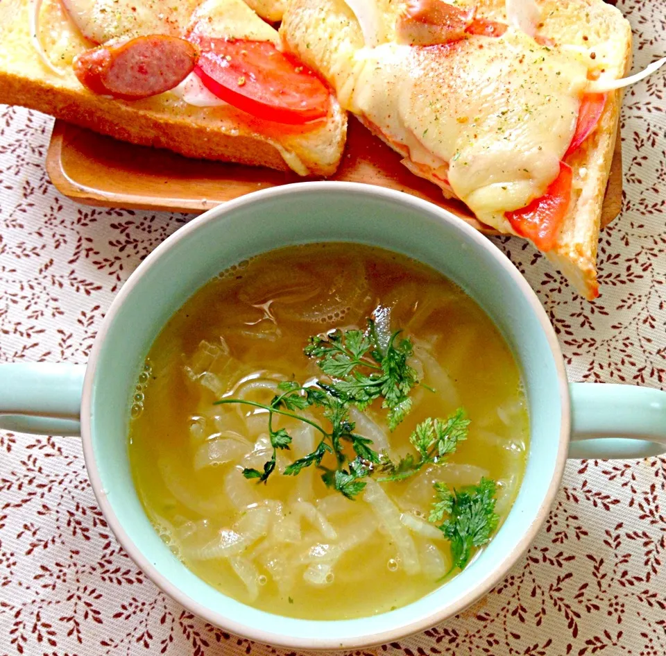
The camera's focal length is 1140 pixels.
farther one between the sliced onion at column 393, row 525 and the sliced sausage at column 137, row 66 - The sliced sausage.
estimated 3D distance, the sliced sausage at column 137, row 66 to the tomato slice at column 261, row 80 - 35 mm.
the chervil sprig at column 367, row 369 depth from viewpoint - 257 mm.
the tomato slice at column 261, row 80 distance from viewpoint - 326 mm.
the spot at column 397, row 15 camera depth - 331 mm.
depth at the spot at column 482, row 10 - 333 mm.
